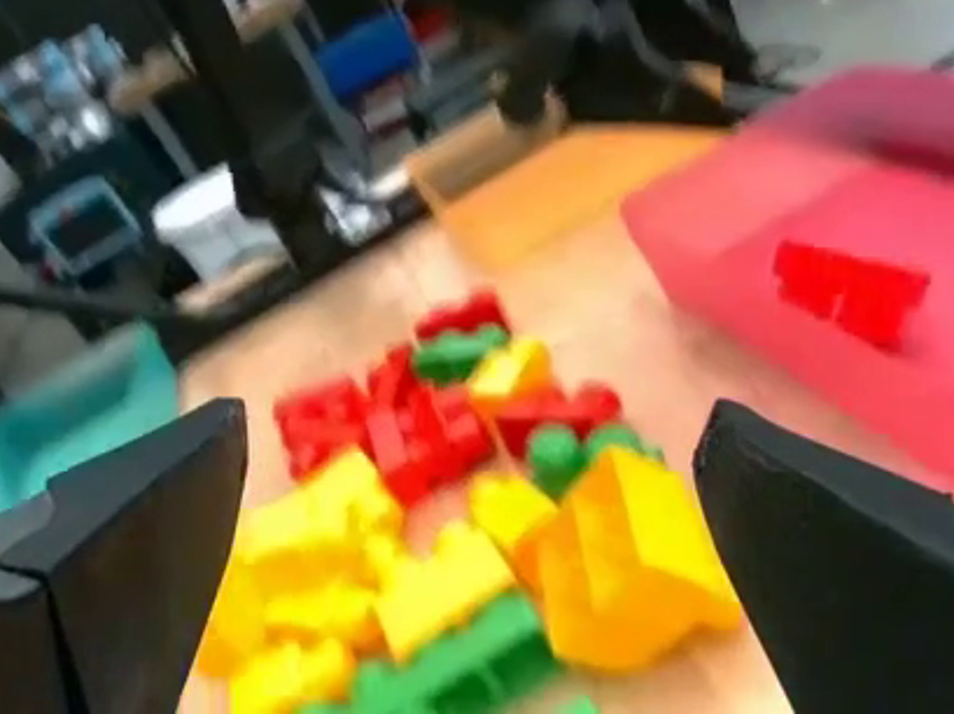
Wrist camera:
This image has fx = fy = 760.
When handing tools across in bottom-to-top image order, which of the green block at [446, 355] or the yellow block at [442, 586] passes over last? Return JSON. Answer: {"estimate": "the green block"}
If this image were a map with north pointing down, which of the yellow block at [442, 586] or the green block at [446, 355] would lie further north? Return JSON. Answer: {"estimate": "the yellow block"}
